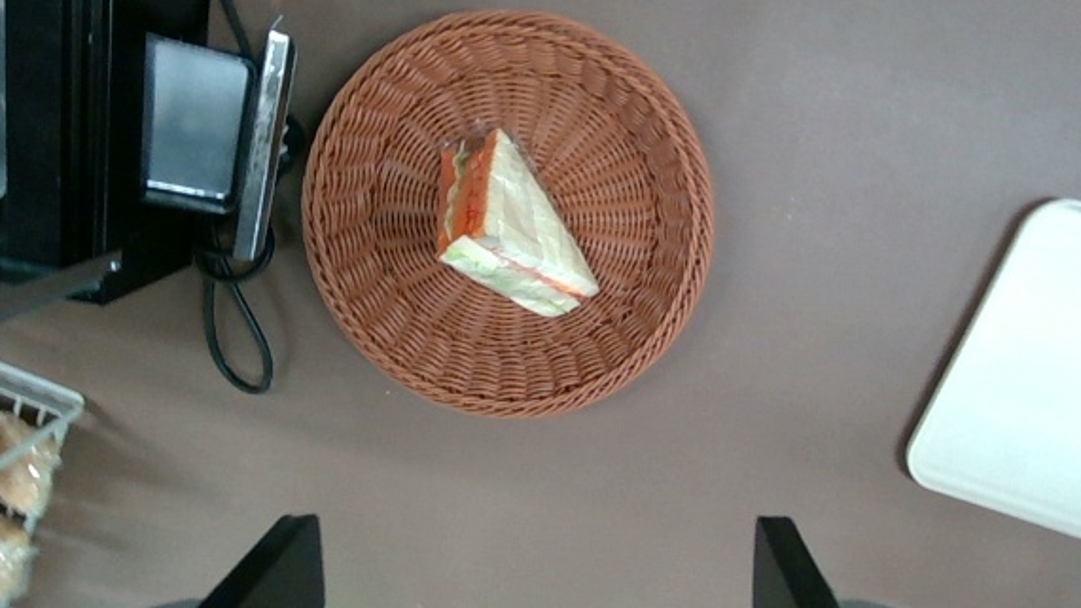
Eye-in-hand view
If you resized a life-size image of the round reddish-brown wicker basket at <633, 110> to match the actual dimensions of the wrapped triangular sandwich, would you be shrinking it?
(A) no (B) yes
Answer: (B)
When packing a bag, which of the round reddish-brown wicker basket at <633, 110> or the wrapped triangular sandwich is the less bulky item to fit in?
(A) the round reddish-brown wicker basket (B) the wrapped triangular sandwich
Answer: (B)
